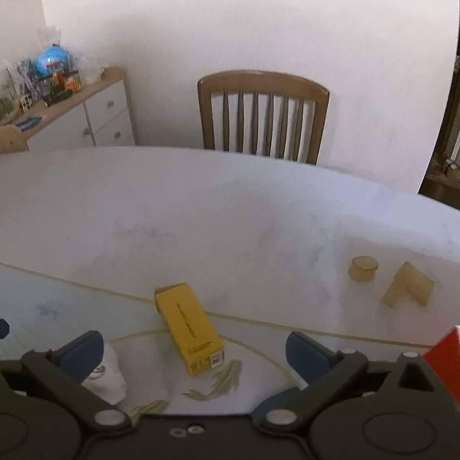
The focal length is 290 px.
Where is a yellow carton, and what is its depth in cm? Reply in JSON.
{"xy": [197, 340], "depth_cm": 21.6}
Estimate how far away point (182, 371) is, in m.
0.23
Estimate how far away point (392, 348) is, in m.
0.22
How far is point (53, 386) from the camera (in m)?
0.07
